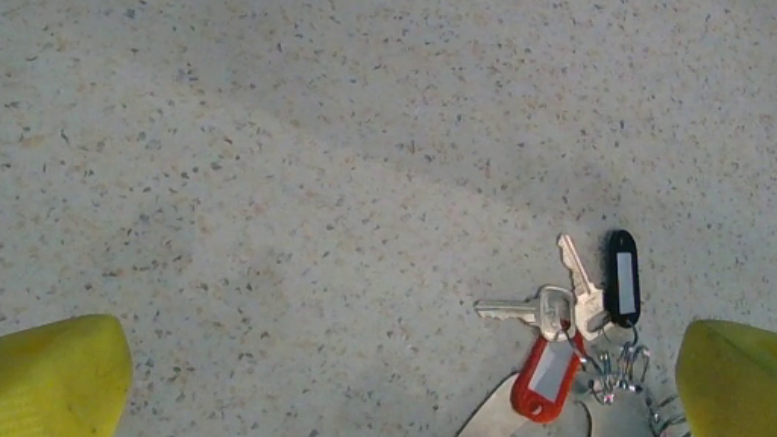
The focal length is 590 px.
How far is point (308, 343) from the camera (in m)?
0.239
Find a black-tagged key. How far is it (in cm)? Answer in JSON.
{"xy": [624, 261], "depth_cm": 29.9}
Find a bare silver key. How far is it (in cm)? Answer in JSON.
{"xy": [539, 313], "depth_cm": 27.9}
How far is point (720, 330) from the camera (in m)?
0.083
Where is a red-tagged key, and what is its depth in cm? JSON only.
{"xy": [542, 386], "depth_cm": 27.1}
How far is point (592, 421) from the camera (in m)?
0.282
